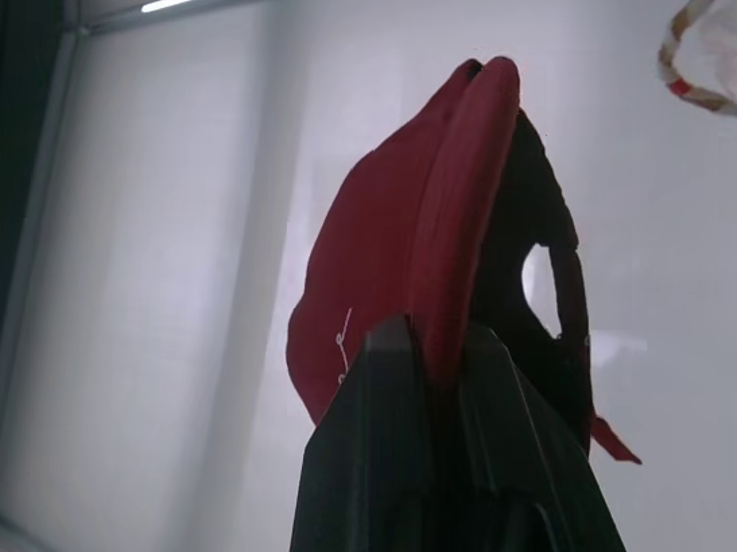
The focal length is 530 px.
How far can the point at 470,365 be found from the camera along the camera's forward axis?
7.4cm

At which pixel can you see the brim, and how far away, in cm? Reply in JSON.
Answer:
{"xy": [461, 233], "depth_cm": 8.1}

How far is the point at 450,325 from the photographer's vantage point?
0.254ft

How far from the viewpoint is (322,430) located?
7.0 cm

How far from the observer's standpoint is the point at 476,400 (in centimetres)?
6.9

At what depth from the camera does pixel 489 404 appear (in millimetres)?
69

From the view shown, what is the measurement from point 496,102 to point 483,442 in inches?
2.28

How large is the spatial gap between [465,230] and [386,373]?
25 millimetres

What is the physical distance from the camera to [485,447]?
0.212 feet

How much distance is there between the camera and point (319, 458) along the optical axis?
0.066 m

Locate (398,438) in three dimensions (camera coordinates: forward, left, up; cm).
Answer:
(6.5, -0.4, -2.0)

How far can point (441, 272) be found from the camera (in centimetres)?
8.2

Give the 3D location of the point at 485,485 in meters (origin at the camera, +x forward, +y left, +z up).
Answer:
(0.062, -0.014, -0.025)
